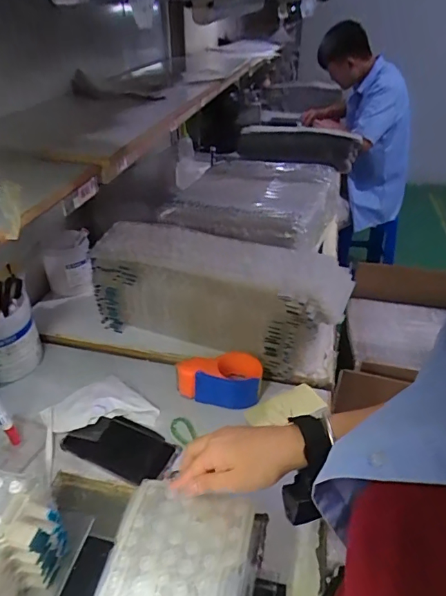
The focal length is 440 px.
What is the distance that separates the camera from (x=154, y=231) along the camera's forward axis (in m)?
0.845

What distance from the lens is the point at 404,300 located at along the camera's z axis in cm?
163.0

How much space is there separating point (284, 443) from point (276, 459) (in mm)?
17

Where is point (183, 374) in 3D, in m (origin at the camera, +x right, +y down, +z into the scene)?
(-0.066, 0.127, 0.732)

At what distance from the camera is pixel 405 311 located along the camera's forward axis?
1.551 m

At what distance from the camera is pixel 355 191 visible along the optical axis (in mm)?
2056

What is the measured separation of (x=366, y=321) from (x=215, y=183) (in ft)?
2.313

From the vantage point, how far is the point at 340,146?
167.1 centimetres

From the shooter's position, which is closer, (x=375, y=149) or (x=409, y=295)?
(x=409, y=295)

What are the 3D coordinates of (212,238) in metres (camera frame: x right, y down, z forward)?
(-0.019, -0.114, 0.843)

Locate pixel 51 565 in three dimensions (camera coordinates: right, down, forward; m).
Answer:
(-0.195, 0.304, 0.501)

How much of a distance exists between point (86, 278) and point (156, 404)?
407mm

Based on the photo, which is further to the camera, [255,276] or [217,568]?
[255,276]

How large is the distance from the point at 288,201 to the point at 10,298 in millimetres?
671

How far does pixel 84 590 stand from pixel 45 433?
0.239 meters

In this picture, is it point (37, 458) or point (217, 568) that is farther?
point (37, 458)

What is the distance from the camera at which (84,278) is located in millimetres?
1003

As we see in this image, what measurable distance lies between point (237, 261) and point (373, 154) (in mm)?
1416

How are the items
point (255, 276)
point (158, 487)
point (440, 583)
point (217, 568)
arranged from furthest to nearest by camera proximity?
point (255, 276) > point (158, 487) > point (217, 568) > point (440, 583)

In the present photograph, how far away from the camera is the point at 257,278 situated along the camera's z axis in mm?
753

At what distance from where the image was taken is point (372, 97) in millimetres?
1809

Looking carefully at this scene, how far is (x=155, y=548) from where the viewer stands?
43.3 centimetres

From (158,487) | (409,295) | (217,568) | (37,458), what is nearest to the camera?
(217,568)
